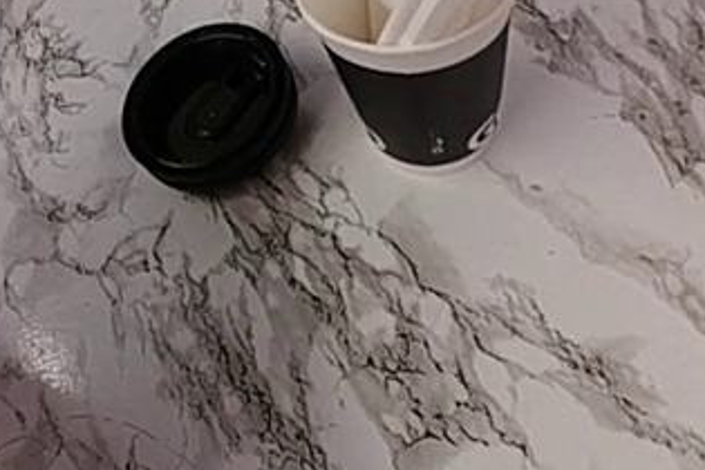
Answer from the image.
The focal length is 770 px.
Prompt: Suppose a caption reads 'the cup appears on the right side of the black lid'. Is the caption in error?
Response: no

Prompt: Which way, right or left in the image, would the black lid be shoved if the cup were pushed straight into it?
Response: left

